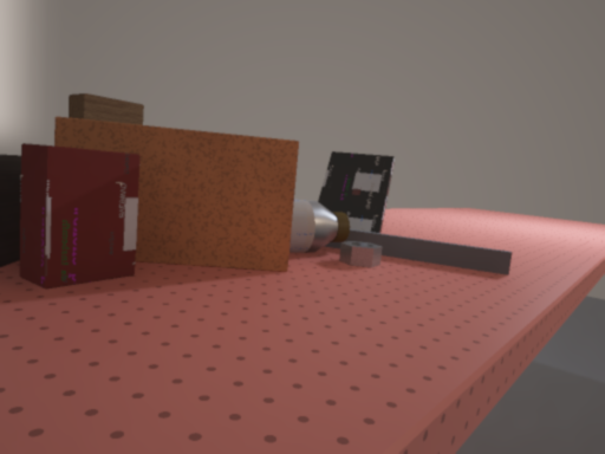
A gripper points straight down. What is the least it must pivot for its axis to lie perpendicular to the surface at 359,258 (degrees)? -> Around 90°
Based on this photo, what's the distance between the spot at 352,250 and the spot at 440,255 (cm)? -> Around 10.2 cm
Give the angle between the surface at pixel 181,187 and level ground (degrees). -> Around 90°
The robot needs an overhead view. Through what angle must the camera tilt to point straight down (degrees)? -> Around 83°
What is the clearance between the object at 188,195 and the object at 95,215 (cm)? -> Around 1.9 cm
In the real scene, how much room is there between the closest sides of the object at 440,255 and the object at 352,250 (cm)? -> Around 4.0 cm
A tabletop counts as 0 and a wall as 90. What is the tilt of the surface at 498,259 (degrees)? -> Around 90°
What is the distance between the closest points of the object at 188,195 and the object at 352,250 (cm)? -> Around 5.5 cm
